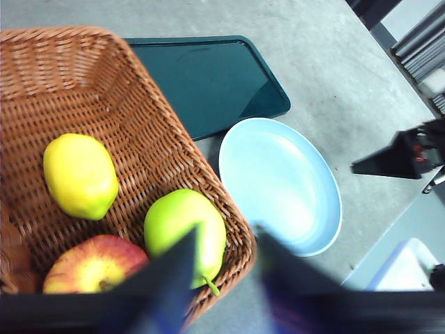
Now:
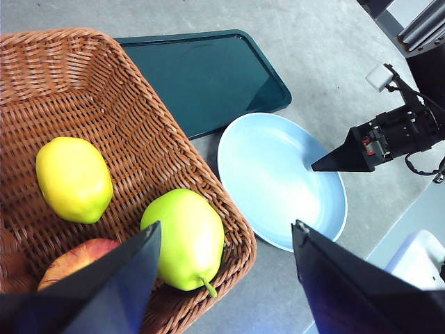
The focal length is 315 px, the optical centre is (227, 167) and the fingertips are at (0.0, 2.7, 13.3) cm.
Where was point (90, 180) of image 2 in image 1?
[97, 178]
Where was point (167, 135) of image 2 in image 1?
[171, 136]
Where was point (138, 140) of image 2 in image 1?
[142, 140]
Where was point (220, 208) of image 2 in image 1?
[221, 209]
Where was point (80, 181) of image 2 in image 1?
[87, 178]
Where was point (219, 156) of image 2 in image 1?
[220, 159]
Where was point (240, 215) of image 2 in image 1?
[241, 217]
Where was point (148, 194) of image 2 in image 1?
[150, 193]
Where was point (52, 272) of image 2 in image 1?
[60, 266]
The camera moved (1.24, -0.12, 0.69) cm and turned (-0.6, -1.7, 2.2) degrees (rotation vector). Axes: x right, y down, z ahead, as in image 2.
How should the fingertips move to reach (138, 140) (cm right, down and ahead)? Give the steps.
Match in image 1: (142, 140)
Lens distortion: small
With the camera's turn undone = (142, 140) rotated by (0.6, 1.7, -2.2) degrees = (151, 140)
Parallax in x = 151 - 138 = 13 px
Pixels from centre = 151 - 227 = -76 px
Depth = (focal length * move right - pixels from centre * move ahead) / parallax = (315 * 1.24 - (-76) * 0.69) / 13 = (390.6 - (-52.44)) / 13 = 443.04 / 13 = 34.1 cm
Right of the camera = (x - centre x) * depth / focal length = (138 - 227) * 34.1 / 315 = -9.6 cm
Down from the camera = (y - centre y) * depth / focal length = (140 - 167) * 34.1 / 315 = -2.9 cm
From the fingertips = (right, down, depth) - fingertips = (-9.6, -2.9, 34.1) - (0.0, 2.7, 13.3) = (-9.6, -5.6, 20.8) cm
If I closed now, would that point be between the fingertips? no
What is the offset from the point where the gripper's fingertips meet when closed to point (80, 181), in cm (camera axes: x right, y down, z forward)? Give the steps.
Match in image 1: (87, 178)
Lens distortion: small
With the camera's turn undone = (87, 178) rotated by (0.6, 1.7, -2.2) degrees = (99, 180)
Parallax in x = 99 - 80 = 19 px
Pixels from centre = 99 - 227 = -128 px
Depth = (focal length * move right - pixels from centre * move ahead) / parallax = (315 * 1.24 - (-128) * 0.69) / 19 = (390.6 - (-88.32)) / 19 = 478.92 / 19 = 25.2 cm
Right of the camera = (x - centre x) * depth / focal length = (80 - 227) * 25.2 / 315 = -11.8 cm
Down from the camera = (y - centre y) * depth / focal length = (181 - 167) * 25.2 / 315 = 1.1 cm
From the fingertips = (right, down, depth) - fingertips = (-11.8, 1.1, 25.2) - (0.0, 2.7, 13.3) = (-11.8, -1.6, 11.9) cm
If I closed now, would that point be between the fingertips? no
